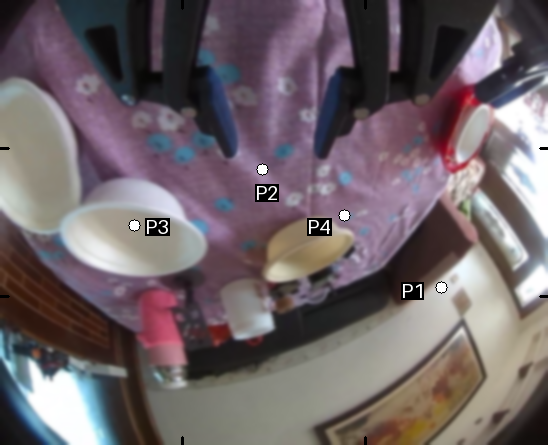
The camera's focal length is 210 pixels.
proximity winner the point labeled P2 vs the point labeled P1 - The point labeled P2.
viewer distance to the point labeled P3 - 19.9 cm.
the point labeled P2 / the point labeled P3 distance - 16.1 cm.
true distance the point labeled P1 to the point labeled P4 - 240.7 cm.
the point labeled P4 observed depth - 34.6 cm.
